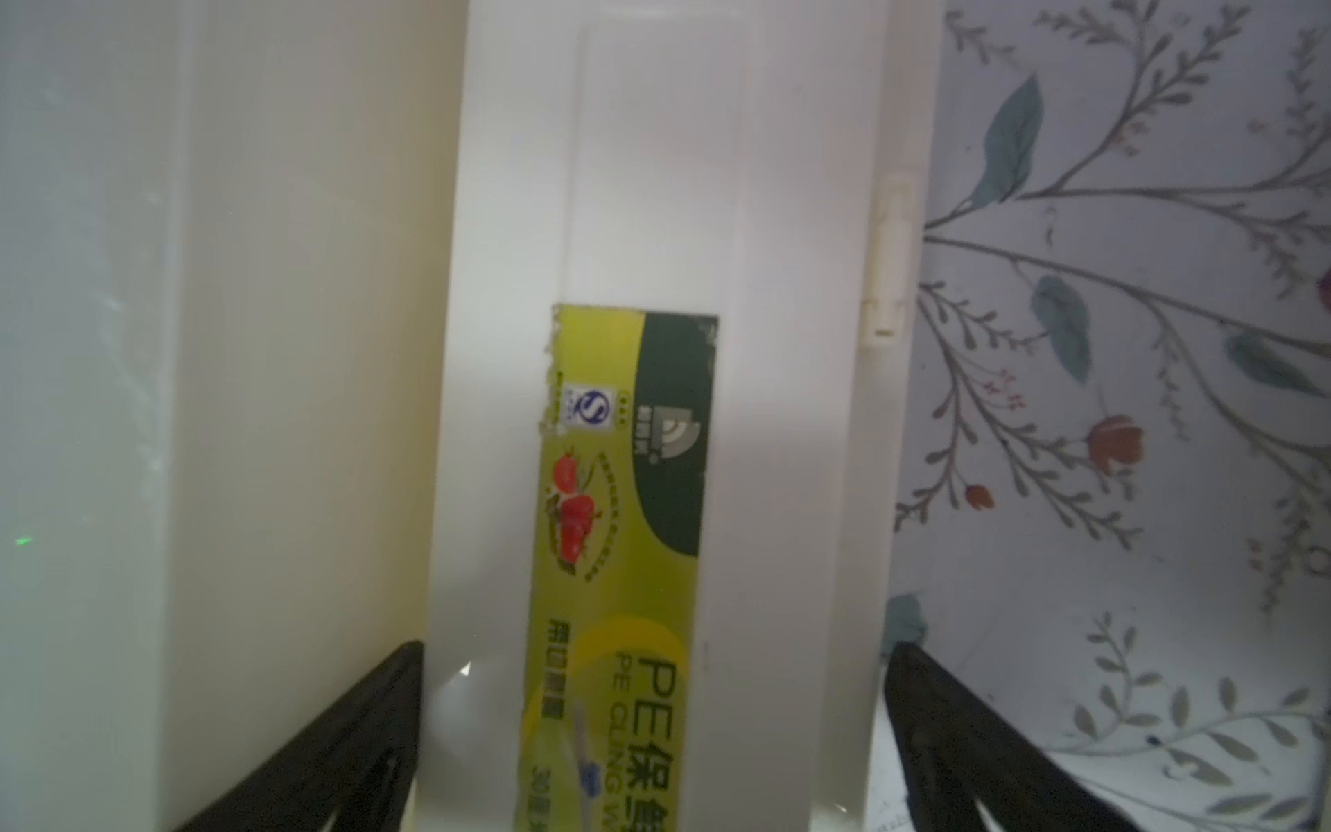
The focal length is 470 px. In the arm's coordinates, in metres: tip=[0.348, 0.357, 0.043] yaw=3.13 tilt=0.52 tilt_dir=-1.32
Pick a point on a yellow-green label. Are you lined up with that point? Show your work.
Yellow-green label: pixel (631, 371)
Spot straight below the gripper: (662, 673)
Offset right in the image: about -0.005 m
Offset up in the image: about 0.056 m
Image right, in the arm's axes = (cos(yaw), sin(yaw)) = (cos(3.13), sin(3.13)) = (-1.000, 0.012)
Image up, in the arm's axes = (-sin(yaw), cos(yaw)) = (-0.012, -1.000)
Move = offset right * image right + offset up * image up = -0.005 * (-1.000, 0.012) + 0.056 * (-0.012, -1.000) = (0.004, -0.056) m
Goal = tip + move = (0.348, 0.357) + (0.004, -0.056) = (0.352, 0.301) m
Distance to move = sqrt(0.004^2 + (-0.056)^2) = 0.056 m
Lined up (within 0.02 m)? 0.056 >= 0.02, so no
